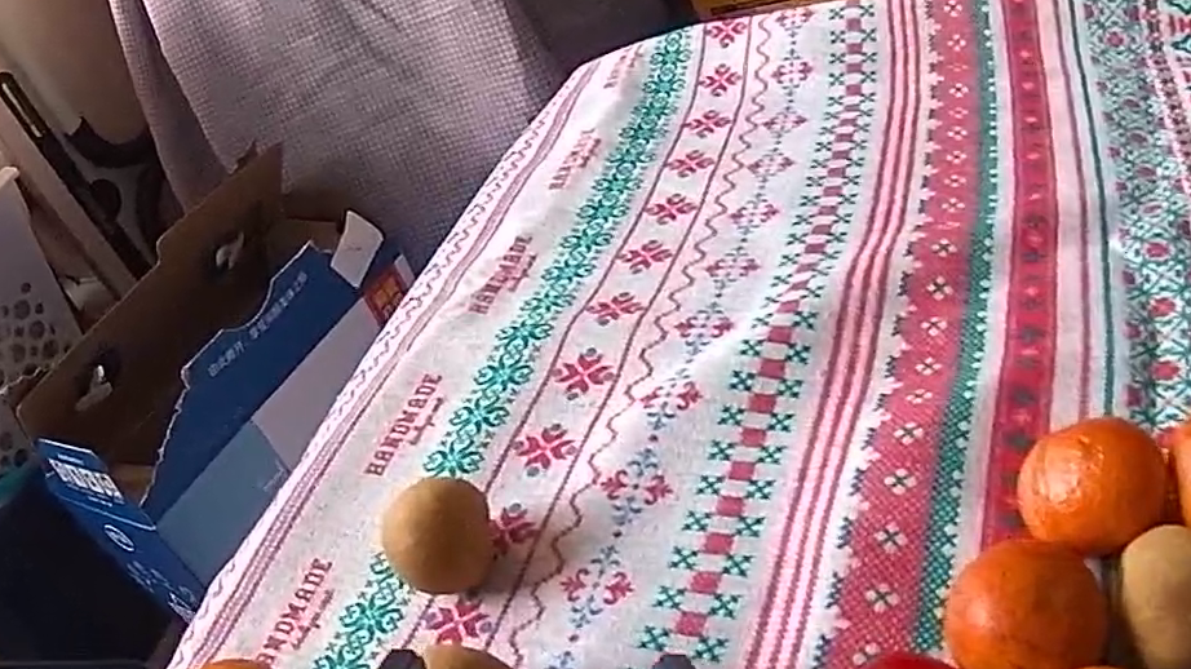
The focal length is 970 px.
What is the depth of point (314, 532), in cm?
26.9
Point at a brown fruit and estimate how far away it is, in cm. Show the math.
Location: (434, 527)
Opposite edges: (437, 477), (437, 593)
Apparent span = 593 − 477 = 116 px
True span ≈ 2.8 cm
Distance = focal length × true span ÷ apparent span = 970 × 2.8 ÷ 116 = 23.4 cm
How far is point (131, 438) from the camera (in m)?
0.56
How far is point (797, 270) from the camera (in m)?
0.28
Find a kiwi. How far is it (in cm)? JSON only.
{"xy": [1174, 585], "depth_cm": 14.4}
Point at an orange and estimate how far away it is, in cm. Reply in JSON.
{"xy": [1096, 481], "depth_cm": 16.2}
